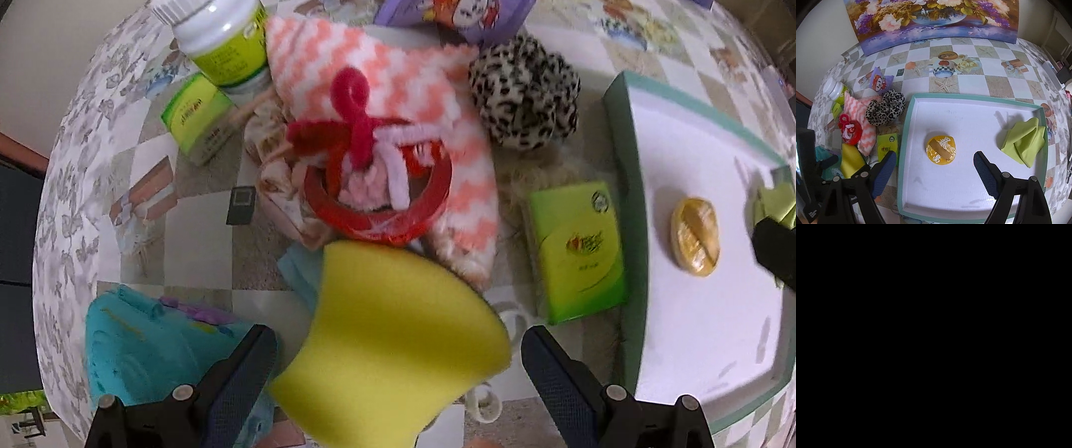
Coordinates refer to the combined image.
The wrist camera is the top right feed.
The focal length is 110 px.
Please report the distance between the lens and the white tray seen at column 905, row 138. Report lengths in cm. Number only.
18.4
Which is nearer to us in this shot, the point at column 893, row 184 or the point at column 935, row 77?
point at column 893, row 184
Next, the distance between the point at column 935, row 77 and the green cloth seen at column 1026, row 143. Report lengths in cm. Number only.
23.7
